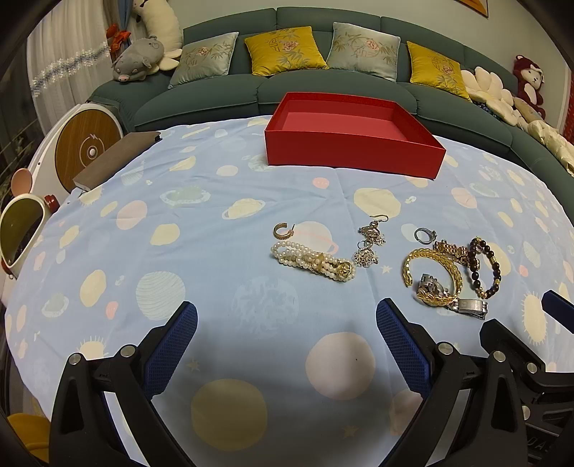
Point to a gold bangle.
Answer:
[432, 276]

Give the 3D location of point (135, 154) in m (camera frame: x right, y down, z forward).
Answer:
(-0.320, -0.182, 0.361)

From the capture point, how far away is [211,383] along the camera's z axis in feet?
0.398

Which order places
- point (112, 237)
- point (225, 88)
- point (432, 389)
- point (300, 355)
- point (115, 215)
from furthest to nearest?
point (225, 88), point (115, 215), point (112, 237), point (300, 355), point (432, 389)

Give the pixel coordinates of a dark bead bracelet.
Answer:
[484,267]

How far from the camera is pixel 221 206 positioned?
23.5 centimetres

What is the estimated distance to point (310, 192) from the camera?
24.4 cm

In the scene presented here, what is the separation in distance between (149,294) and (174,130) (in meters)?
0.428

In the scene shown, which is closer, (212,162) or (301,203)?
(301,203)

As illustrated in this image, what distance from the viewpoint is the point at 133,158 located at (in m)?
0.356

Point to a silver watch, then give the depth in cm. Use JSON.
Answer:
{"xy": [466, 305], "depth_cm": 13.7}

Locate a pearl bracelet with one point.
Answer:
[312,261]

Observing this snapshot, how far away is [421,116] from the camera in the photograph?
29.31 inches

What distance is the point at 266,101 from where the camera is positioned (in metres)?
0.812

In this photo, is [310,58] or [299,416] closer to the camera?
[299,416]

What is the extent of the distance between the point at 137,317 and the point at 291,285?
0.136m

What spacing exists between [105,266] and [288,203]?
22.1 centimetres

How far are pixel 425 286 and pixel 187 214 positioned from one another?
9.60 inches

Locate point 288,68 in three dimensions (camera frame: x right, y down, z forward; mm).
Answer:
(2, -928, 934)

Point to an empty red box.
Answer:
[352, 134]

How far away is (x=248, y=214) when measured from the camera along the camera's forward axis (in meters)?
0.225

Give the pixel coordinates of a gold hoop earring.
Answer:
[282, 230]

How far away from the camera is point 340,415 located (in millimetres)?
105
